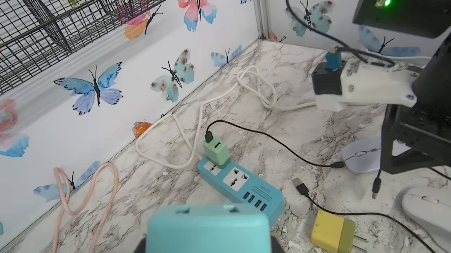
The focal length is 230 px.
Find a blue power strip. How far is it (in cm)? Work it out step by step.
Pixel: (232, 180)
Opposite edges: (201, 160), (281, 212)
Size in the image = √((281 - 201)² + (212 - 160)²) = 95 px
Physical size ≈ 15.8 cm
Distance from the camera = focal length × physical size / size in the image = 230 × 15.8 / 95 = 38.3 cm
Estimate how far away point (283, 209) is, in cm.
36.3
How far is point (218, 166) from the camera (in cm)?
41.5
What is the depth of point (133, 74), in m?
0.565
